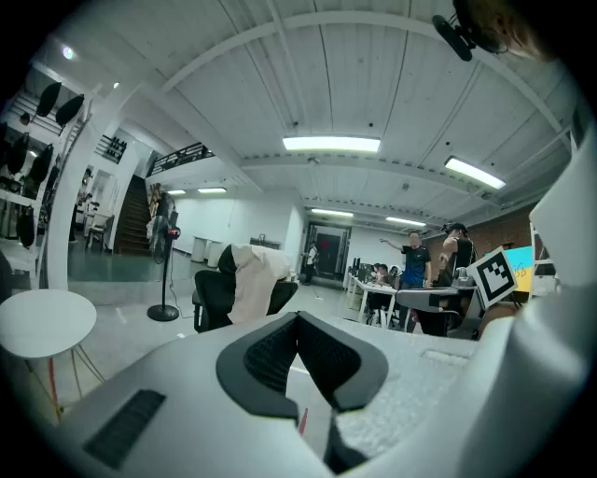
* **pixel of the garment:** (254, 279)
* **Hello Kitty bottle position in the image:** no Hello Kitty bottle in view
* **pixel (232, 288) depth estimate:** 0.6 m
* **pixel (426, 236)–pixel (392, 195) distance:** 3.1 m
